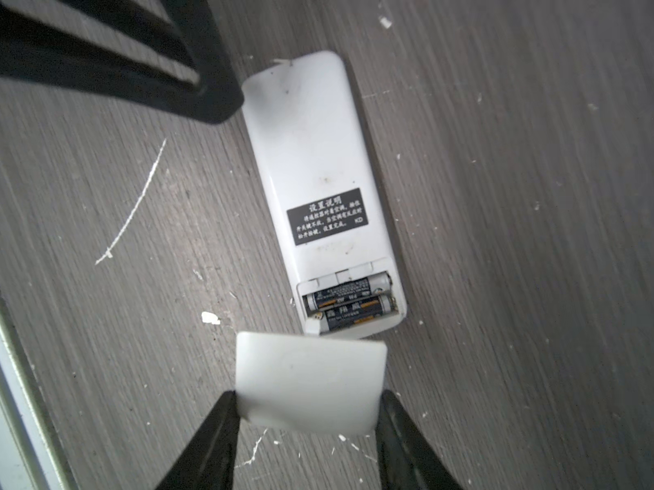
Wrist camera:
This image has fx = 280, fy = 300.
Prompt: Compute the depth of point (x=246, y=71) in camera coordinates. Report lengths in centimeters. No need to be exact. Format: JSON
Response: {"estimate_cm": 15}

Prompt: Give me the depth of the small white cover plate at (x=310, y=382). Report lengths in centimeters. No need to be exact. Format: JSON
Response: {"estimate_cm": 9}

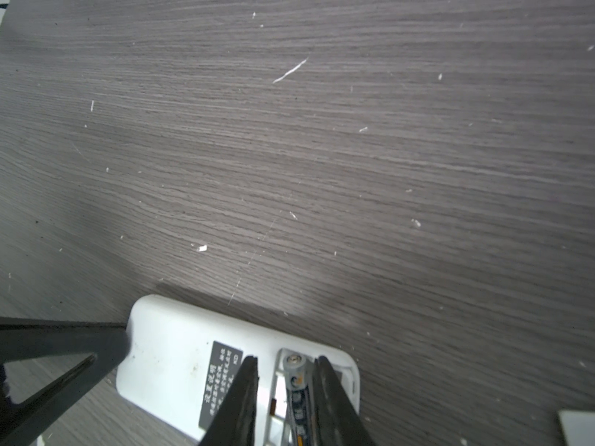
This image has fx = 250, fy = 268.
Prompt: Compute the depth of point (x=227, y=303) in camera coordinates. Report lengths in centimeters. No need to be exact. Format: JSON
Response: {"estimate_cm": 14}

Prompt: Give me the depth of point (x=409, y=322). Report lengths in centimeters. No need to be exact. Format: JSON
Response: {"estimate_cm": 11}

